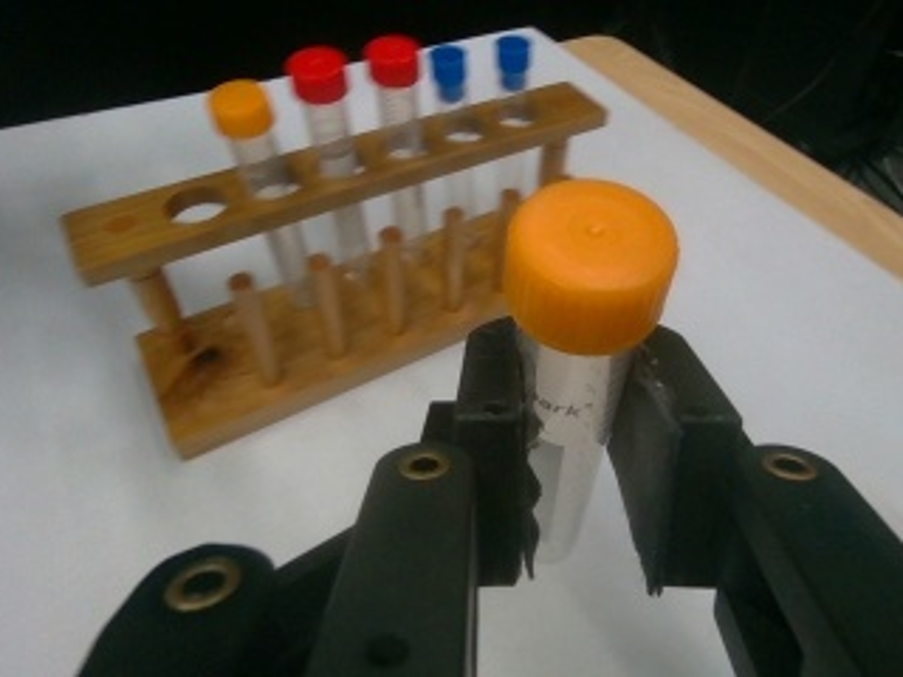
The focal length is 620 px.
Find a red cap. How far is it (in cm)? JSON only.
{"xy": [393, 49], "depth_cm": 23.2}
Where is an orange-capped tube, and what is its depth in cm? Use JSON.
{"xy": [591, 235], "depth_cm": 6.0}
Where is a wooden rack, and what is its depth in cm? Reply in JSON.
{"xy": [255, 359], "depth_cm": 25.5}
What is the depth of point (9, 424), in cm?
26.1
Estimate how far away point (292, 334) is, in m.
0.286
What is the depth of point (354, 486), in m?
0.254
